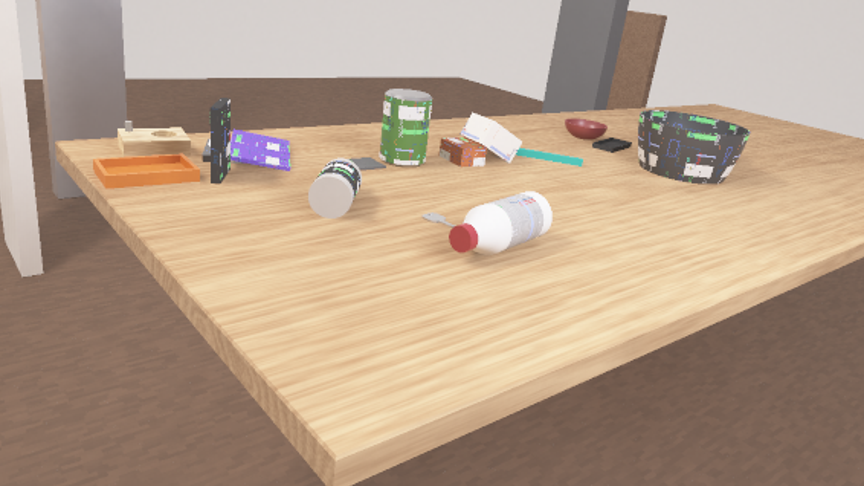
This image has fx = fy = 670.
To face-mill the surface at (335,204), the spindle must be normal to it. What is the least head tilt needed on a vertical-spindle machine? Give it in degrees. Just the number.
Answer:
90
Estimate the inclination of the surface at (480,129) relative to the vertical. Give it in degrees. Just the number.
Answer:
28
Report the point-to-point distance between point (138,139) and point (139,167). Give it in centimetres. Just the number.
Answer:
7.0
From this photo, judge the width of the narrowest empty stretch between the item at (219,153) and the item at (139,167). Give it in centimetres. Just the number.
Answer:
1.4
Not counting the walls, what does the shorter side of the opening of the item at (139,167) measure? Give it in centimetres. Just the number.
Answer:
6.4
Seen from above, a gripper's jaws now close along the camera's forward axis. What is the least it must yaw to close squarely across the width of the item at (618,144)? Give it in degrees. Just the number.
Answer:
52
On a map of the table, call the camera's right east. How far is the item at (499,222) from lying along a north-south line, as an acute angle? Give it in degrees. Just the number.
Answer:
38
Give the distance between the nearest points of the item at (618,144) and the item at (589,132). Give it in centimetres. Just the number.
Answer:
1.2
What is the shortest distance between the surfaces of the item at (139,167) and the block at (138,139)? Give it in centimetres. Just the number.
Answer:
4.2
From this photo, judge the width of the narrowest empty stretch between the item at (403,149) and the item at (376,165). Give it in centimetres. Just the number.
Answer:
1.1
